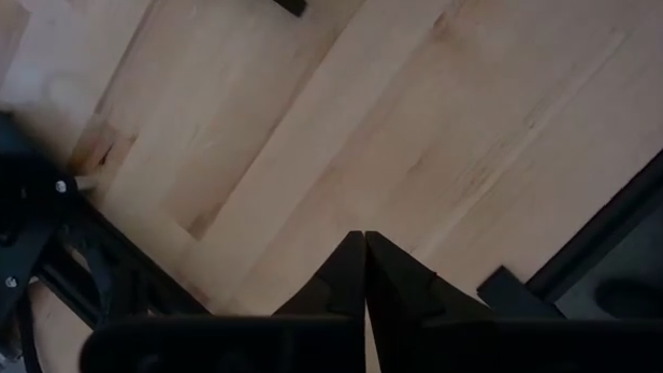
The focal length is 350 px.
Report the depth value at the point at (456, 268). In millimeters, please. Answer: 236 millimeters
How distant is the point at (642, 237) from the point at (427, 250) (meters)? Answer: 0.13 meters
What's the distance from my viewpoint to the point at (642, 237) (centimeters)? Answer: 21 centimeters
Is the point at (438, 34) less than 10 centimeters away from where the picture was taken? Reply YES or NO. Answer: NO
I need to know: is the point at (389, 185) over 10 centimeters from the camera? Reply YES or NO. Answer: YES
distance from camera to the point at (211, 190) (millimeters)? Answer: 271 millimeters
